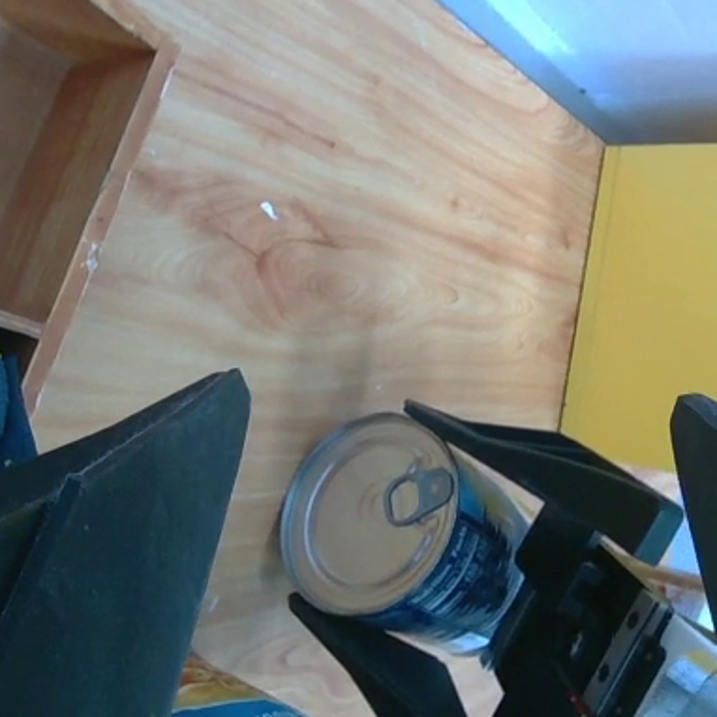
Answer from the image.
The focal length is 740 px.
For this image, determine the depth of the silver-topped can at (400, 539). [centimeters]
28.7

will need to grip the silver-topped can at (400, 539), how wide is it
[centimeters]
10.1

